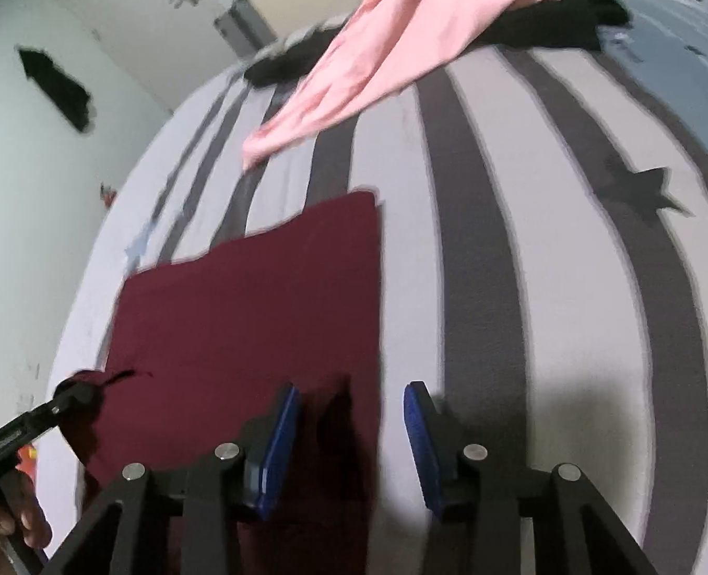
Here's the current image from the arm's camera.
Question: From the camera, how far is the spot at pixel (302, 479)?
Answer: 133 mm

Question: Q: distance between the spot at pixel (302, 479) and the spot at pixel (375, 60)?
Answer: 391 mm

Question: What depth does the camera see the spot at pixel (239, 178) at?
Answer: 323 mm

Question: is the spot at pixel (529, 500) nearer to camera compared to the spot at pixel (262, 202)
Answer yes or no.
Answer: Yes

Question: Give the depth of the spot at pixel (375, 60) relative to the camera.
Answer: 301 mm

Question: How long would a straight line from the spot at pixel (176, 65) to the spot at pixel (237, 398) be?
Answer: 2413 mm

Question: Could you estimate how far the spot at pixel (176, 65) is from the camera?
Answer: 1574 mm

Question: i need the depth for the spot at pixel (237, 398)
Answer: 173 mm

